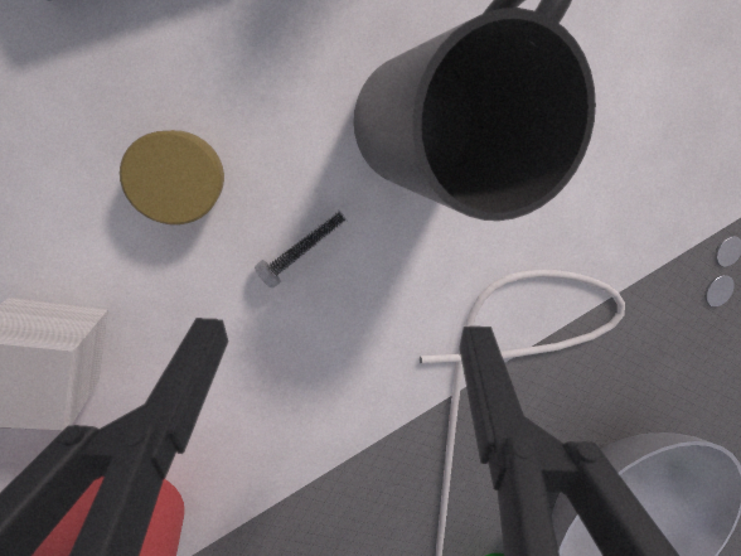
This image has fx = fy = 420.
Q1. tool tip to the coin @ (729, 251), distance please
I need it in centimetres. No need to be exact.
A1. 32

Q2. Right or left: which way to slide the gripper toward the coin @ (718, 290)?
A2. right

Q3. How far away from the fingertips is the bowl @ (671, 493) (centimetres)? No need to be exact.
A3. 38

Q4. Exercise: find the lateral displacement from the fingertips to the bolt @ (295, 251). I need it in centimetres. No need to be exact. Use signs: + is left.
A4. 3

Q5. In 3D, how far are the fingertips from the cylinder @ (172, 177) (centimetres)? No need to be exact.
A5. 11

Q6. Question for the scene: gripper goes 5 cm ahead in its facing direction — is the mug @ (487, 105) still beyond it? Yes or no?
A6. yes

